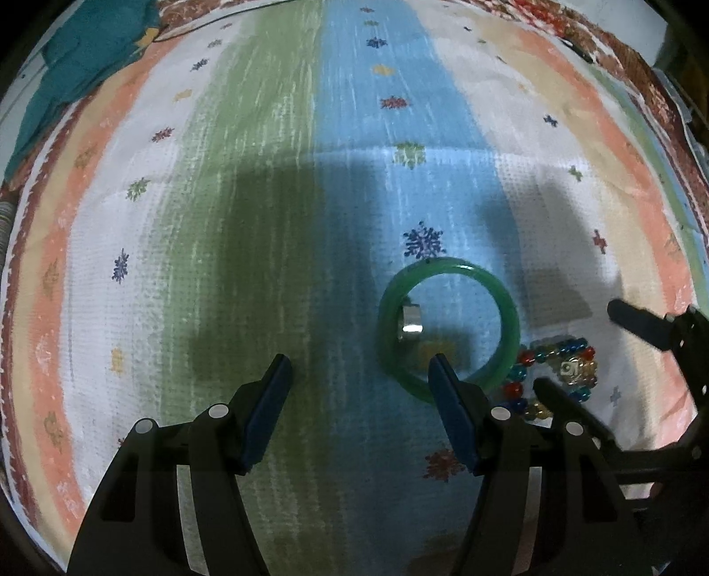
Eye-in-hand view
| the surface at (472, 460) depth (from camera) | 6.1 cm |
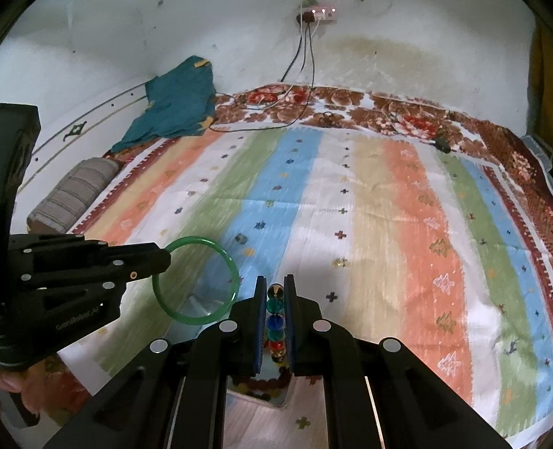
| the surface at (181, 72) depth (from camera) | 88.8 cm |
